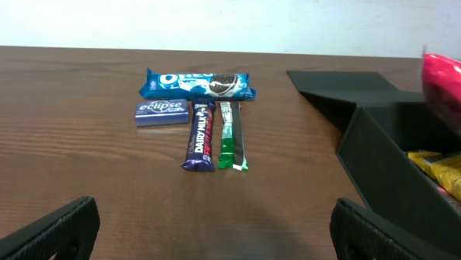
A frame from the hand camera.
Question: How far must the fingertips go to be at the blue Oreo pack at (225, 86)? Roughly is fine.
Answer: Around 33 centimeters, I'd say.

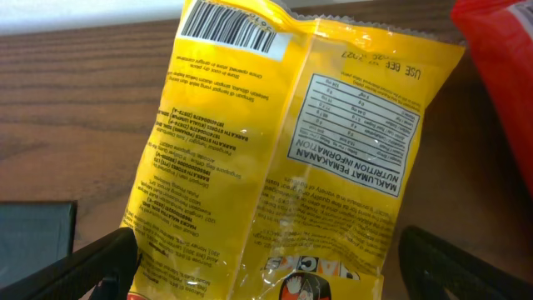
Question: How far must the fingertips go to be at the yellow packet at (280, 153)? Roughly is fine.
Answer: Around 3 centimeters, I'd say.

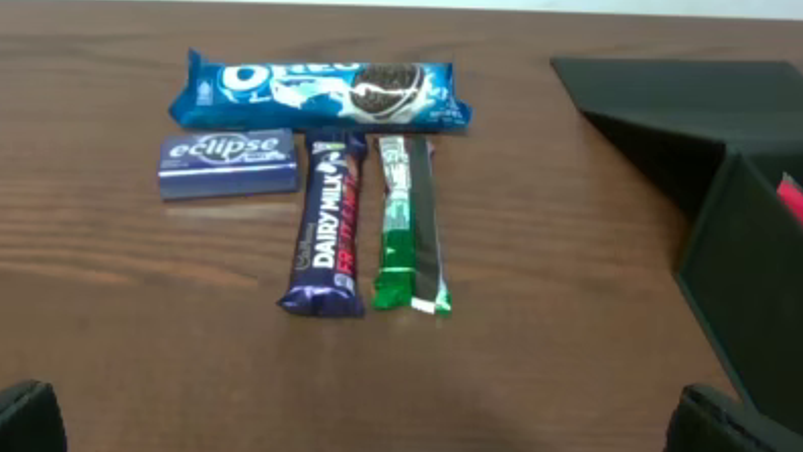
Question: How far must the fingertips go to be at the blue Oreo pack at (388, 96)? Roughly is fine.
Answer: Around 33 centimeters, I'd say.

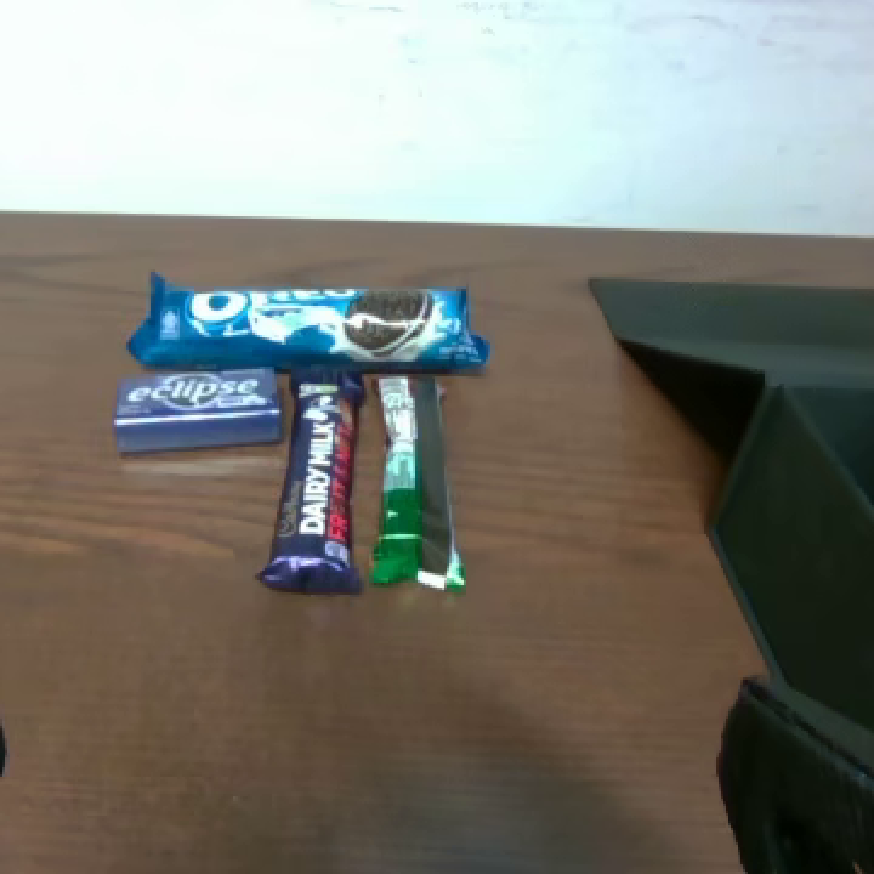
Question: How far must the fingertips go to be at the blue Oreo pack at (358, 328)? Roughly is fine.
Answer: Around 33 centimeters, I'd say.

